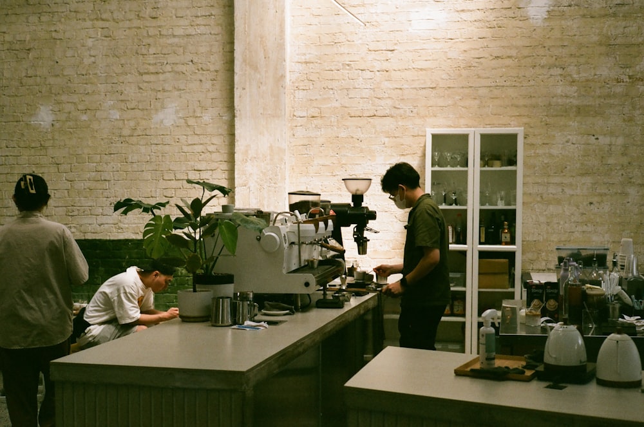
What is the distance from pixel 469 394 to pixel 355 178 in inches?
141

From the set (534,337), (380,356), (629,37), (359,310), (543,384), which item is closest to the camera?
(543,384)

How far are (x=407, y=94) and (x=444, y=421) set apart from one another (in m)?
4.38

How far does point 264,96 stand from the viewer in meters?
6.15

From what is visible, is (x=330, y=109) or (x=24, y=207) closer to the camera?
(x=24, y=207)

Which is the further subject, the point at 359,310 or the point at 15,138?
the point at 15,138

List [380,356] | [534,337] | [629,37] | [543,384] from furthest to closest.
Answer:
1. [629,37]
2. [534,337]
3. [380,356]
4. [543,384]

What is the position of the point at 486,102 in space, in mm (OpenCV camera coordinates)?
(1533, -1038, 5898)

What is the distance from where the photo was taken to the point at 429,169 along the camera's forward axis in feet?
18.2

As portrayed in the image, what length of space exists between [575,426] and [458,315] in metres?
3.72

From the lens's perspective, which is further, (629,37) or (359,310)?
(629,37)

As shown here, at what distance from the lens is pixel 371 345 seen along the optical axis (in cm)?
461

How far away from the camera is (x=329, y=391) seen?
4027 mm

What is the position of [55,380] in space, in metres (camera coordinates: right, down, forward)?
(-1.04, 0.65, 2.46)

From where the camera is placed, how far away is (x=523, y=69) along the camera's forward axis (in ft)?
19.1

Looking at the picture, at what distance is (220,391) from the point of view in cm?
232

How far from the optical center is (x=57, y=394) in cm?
247

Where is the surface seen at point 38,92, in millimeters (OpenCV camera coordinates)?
(-2934, -1255, 6562)

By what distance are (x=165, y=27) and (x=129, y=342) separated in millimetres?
4363

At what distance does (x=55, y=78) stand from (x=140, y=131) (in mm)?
1075

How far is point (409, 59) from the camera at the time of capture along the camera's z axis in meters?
6.02

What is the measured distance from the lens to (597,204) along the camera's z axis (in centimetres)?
576

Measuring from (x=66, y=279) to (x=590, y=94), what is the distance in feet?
15.3
